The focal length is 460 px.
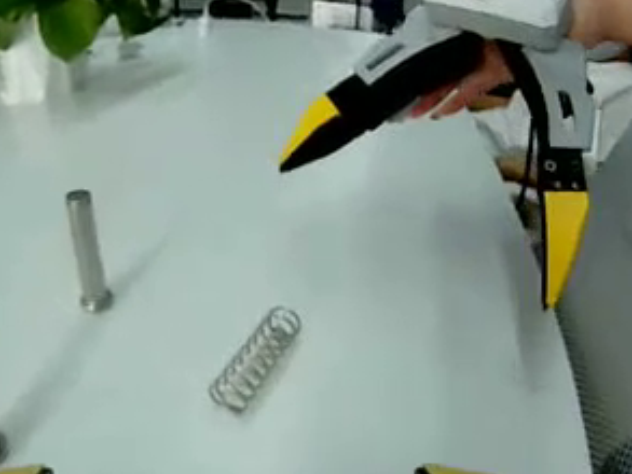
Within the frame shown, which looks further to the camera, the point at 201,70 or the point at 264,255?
the point at 201,70

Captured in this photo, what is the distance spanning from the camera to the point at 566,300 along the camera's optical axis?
0.25m

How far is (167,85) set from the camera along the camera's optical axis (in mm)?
595

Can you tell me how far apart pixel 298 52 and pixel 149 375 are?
88.6 cm

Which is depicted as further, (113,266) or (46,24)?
(46,24)

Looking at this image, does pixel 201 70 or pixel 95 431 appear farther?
pixel 201 70

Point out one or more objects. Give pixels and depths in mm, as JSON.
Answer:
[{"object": "loose spring", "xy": [255, 358], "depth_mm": 176}, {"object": "bare pin", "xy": [87, 248], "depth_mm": 182}]

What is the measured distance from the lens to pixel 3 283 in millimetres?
203

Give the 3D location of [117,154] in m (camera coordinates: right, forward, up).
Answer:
(-0.169, 0.366, 0.075)

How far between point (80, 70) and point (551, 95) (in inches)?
23.69

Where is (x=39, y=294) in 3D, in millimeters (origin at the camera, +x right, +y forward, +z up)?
(-140, 201, -28)

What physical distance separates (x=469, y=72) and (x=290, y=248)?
152 millimetres

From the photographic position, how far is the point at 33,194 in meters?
0.29

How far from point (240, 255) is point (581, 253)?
8.51 inches

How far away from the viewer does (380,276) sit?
252 mm

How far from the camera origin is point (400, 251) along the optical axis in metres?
0.28

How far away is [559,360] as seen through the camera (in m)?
0.21

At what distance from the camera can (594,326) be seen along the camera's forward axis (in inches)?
8.75
